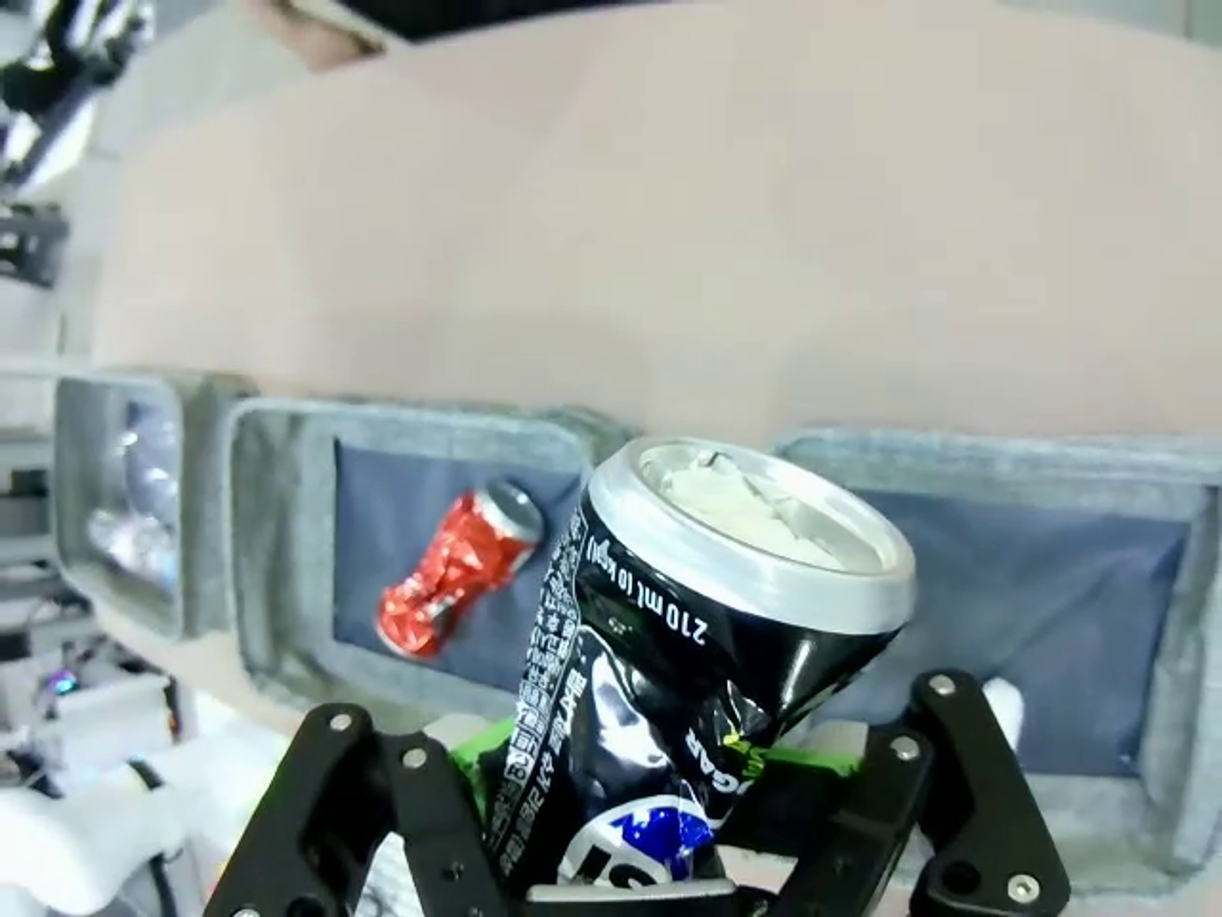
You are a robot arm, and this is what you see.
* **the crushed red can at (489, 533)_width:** 4.6 centimetres
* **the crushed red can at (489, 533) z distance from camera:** 40.5 centimetres
